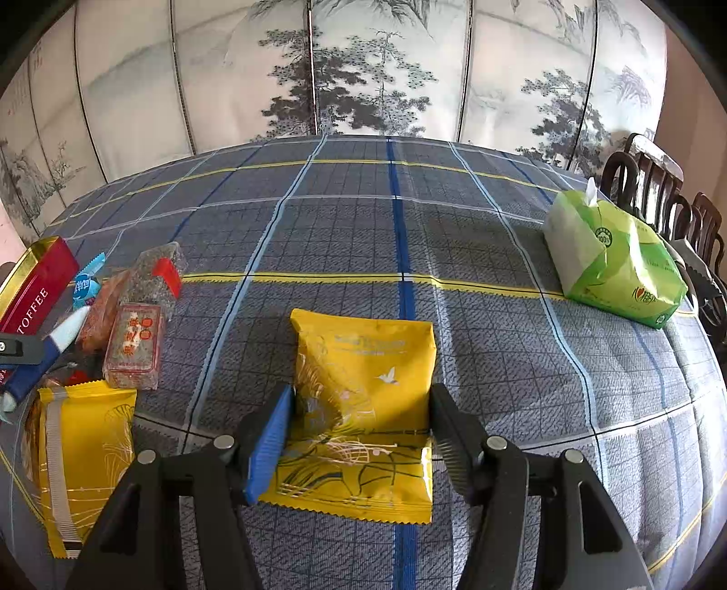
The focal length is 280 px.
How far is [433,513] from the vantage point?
89mm

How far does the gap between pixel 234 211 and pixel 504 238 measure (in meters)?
0.248

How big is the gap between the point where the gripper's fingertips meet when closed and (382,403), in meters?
0.028

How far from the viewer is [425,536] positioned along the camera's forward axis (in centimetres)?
8.2

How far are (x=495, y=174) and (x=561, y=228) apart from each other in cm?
18.1

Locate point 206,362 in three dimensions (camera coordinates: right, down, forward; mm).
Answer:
(-83, 27, 136)

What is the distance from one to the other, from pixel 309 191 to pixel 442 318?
188 millimetres

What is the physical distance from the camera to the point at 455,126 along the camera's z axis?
0.767 meters

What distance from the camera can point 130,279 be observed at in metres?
0.143

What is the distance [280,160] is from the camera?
328 mm

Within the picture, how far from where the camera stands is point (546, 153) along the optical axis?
0.757 metres

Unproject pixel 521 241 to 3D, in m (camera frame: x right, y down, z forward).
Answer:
(0.143, -0.064, 0.208)

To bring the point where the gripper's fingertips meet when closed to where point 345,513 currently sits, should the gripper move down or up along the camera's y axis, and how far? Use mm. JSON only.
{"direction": "down", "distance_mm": 33}

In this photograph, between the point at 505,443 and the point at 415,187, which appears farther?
the point at 415,187

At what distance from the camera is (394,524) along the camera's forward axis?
87mm

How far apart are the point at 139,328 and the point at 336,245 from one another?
144 mm

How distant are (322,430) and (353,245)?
0.137 meters

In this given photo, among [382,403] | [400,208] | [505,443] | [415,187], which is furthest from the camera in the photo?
[415,187]

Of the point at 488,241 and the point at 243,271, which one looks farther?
the point at 488,241

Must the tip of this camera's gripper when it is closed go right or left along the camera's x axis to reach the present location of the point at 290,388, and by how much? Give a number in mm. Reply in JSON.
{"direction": "left", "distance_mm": 28}

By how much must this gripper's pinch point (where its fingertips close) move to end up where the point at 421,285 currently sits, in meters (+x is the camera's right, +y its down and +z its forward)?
(0.039, -0.054, 0.042)

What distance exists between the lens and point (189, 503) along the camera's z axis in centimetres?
8.7

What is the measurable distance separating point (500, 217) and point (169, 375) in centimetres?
29.2

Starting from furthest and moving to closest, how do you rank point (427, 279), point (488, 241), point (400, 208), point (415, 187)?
1. point (415, 187)
2. point (400, 208)
3. point (488, 241)
4. point (427, 279)

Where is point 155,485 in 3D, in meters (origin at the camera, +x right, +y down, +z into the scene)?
(-0.052, 0.044, 0.047)

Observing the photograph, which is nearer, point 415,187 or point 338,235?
point 338,235

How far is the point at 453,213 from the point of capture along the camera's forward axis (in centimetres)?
23.1
